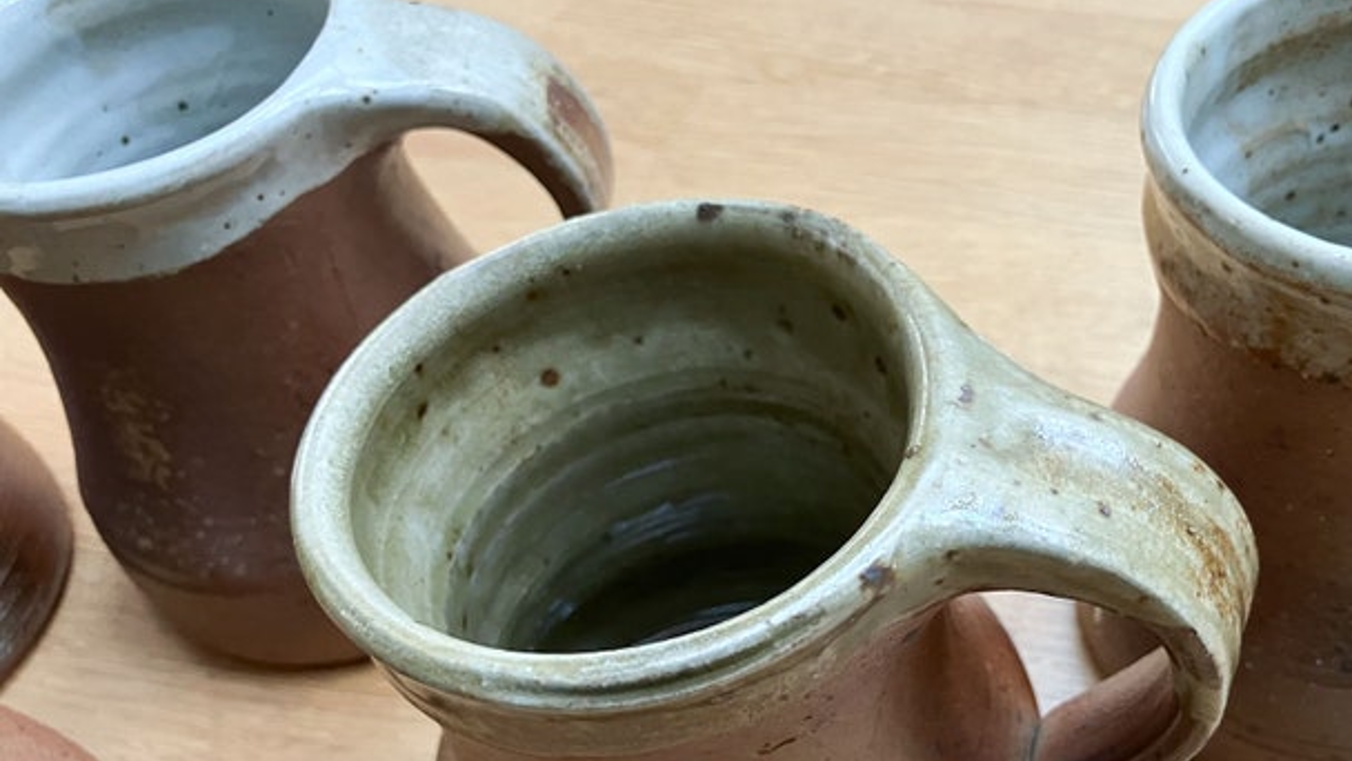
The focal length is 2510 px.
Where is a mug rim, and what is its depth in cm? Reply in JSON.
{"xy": [643, 659], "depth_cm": 30.0}
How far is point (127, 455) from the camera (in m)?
0.422
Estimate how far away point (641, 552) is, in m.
0.400
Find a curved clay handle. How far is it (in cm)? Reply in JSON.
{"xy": [1097, 550], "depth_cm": 31.2}
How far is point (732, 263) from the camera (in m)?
0.360
